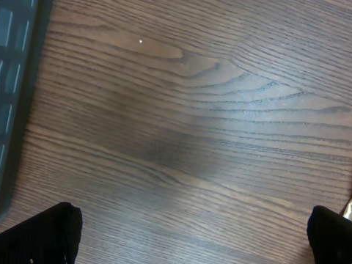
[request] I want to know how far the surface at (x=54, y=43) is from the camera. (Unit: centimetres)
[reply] The depth of the surface at (x=54, y=43) is 25.3 centimetres.
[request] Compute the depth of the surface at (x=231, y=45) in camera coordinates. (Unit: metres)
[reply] The camera is separated from the surface at (x=231, y=45) by 0.243 metres.
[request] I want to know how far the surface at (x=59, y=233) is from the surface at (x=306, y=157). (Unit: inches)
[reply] The actual distance between the surface at (x=59, y=233) and the surface at (x=306, y=157) is close to 9.8 inches.
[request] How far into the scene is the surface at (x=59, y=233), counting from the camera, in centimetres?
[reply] Seen from the camera, the surface at (x=59, y=233) lies at a depth of 8.8 centimetres.
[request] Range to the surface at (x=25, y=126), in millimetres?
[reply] From where the picture was taken, the surface at (x=25, y=126) is about 267 millimetres away.
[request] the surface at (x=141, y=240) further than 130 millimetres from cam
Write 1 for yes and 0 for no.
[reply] 1
